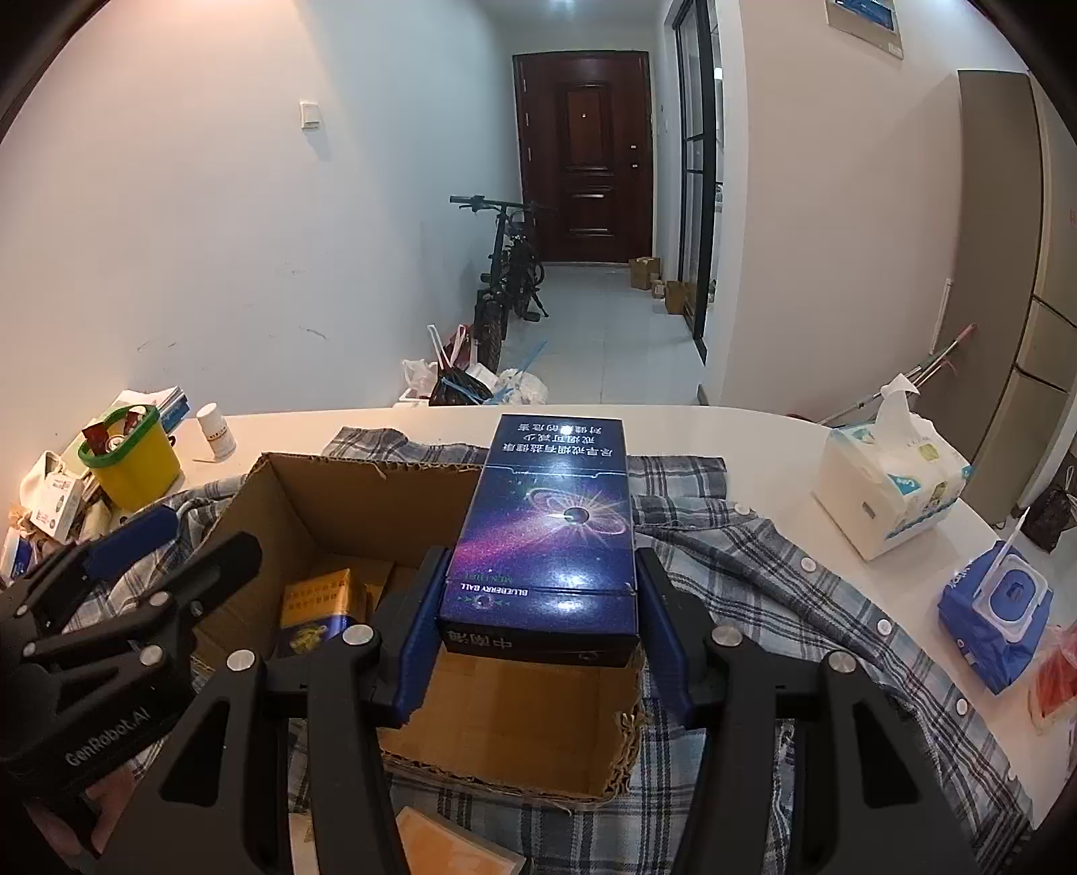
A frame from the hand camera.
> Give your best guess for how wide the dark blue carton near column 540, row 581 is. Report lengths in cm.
About 4.8 cm.
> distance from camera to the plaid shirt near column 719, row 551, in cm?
24.2 cm, roughly.
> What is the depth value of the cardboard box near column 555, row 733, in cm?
About 16.7 cm from the camera.
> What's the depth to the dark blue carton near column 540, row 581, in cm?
Estimated at 10.2 cm.
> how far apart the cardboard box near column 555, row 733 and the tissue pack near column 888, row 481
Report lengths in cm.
The distance is about 26.0 cm.
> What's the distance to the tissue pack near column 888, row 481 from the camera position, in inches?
8.1 in.
